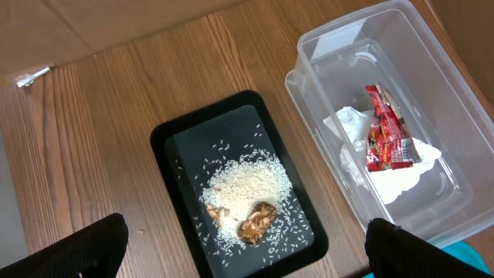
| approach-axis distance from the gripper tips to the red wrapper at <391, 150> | 0.24 m |
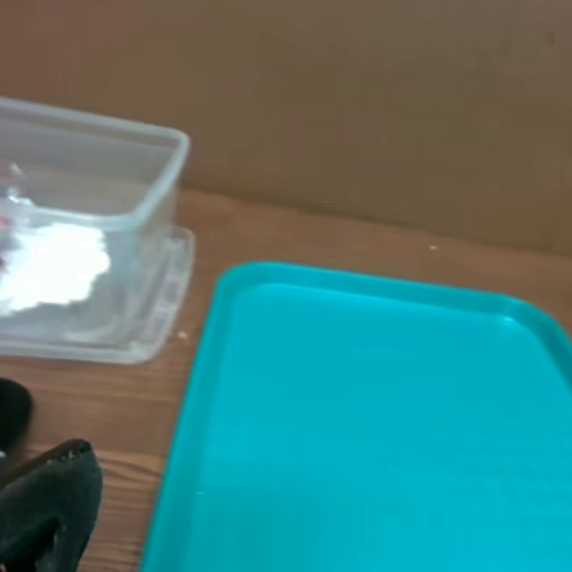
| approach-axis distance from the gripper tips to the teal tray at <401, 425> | 0.20 m |
